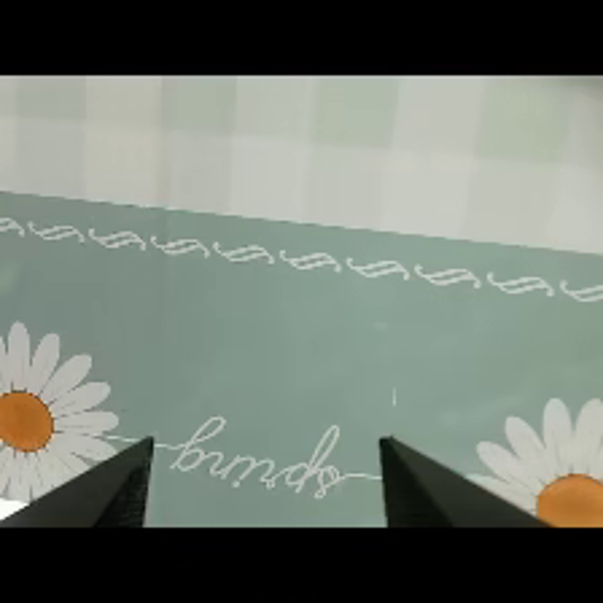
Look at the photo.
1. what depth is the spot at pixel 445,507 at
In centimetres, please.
The spot at pixel 445,507 is at a depth of 14.7 centimetres.
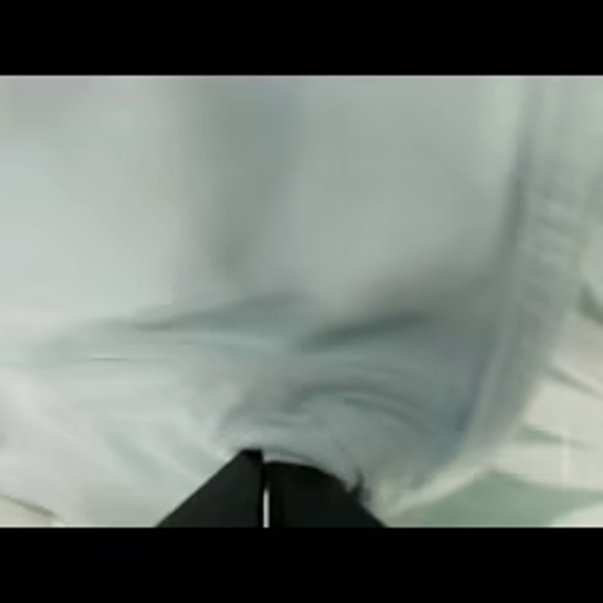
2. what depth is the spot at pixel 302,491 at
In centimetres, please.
The spot at pixel 302,491 is at a depth of 15.0 centimetres.
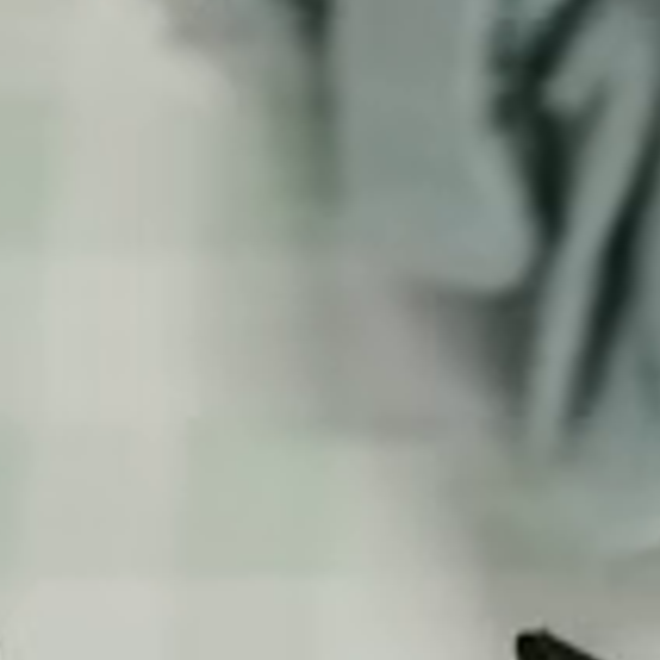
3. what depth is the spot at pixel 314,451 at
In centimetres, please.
The spot at pixel 314,451 is at a depth of 36.8 centimetres.
